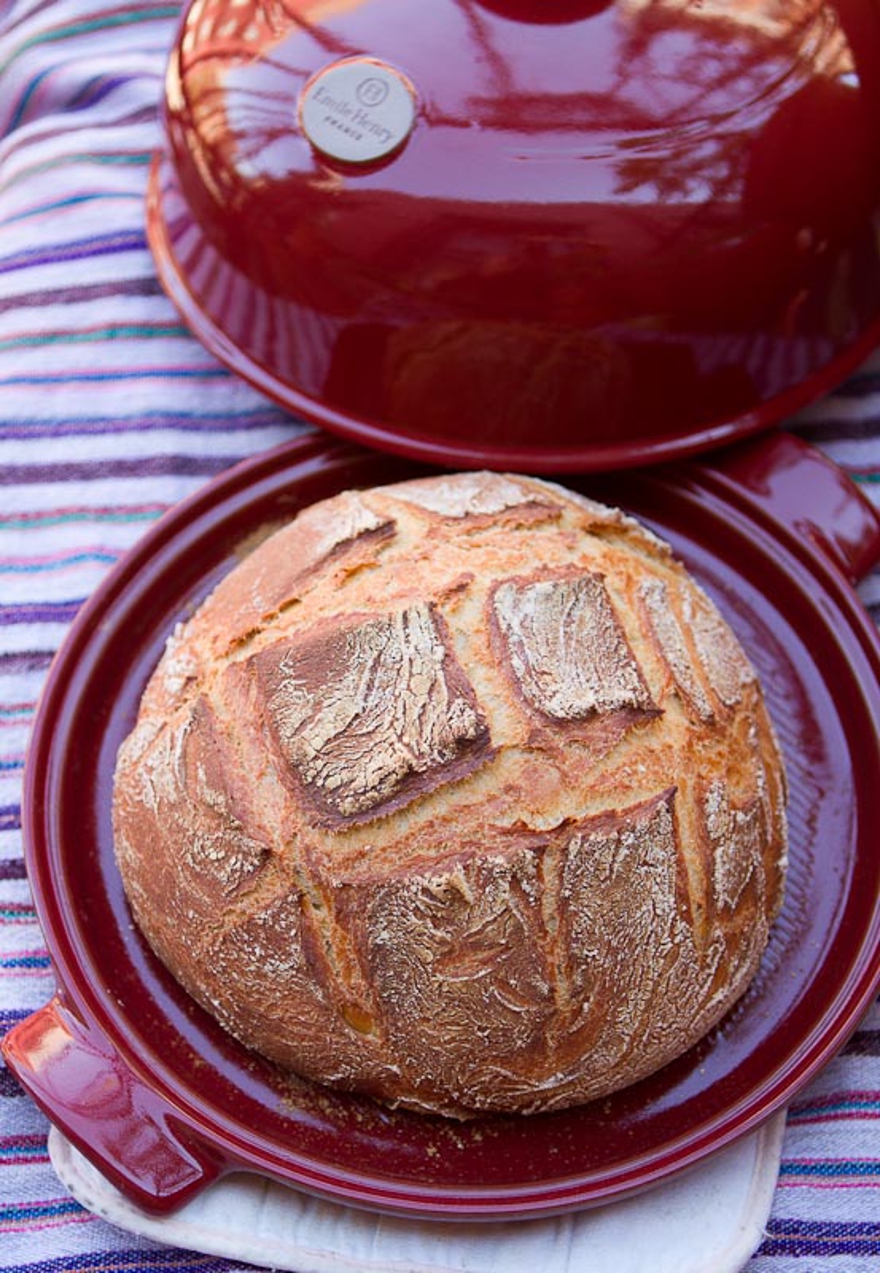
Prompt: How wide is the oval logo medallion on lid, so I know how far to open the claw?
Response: Maybe 4.1 cm.

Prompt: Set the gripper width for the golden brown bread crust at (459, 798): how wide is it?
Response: 21.5 cm, roughly.

